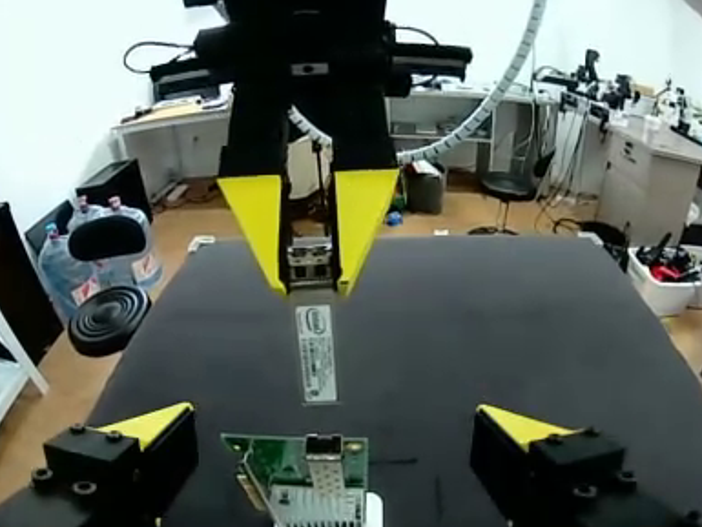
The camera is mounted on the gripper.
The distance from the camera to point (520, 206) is 2465 millimetres.
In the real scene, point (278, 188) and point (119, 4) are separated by 3175 millimetres, point to point.
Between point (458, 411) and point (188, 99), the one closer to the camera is point (458, 411).
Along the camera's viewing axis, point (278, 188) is 134 millimetres out.
